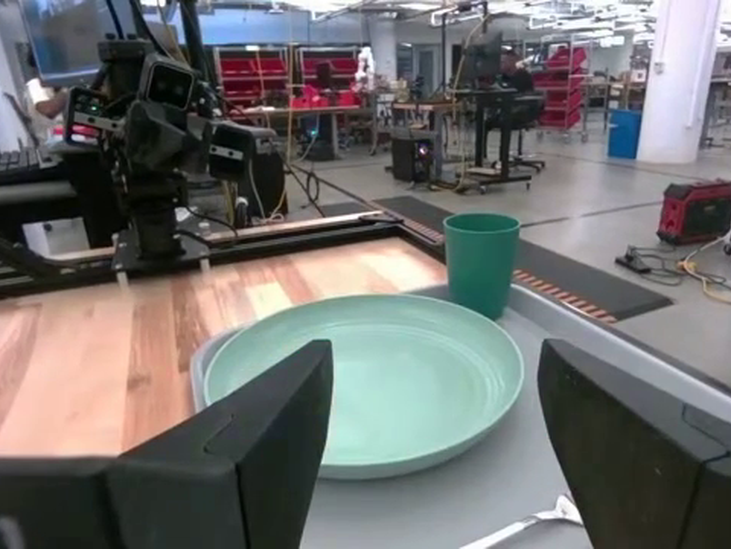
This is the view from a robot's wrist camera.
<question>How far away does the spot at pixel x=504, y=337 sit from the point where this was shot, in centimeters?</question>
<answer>41.9</answer>
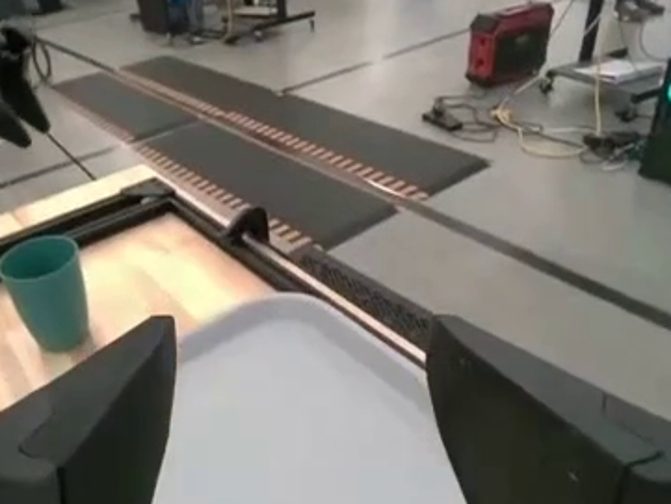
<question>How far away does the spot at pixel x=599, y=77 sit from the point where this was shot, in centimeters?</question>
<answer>338.0</answer>
